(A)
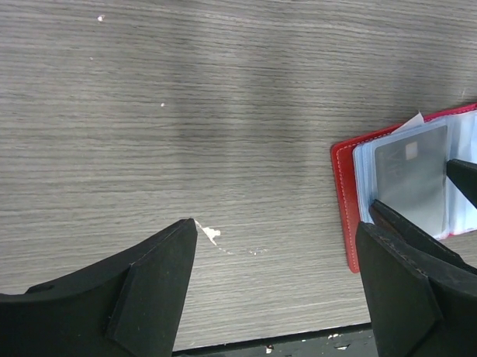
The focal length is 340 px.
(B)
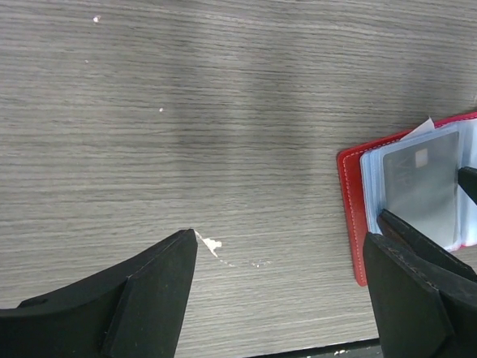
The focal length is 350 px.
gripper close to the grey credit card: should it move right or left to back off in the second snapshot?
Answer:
left
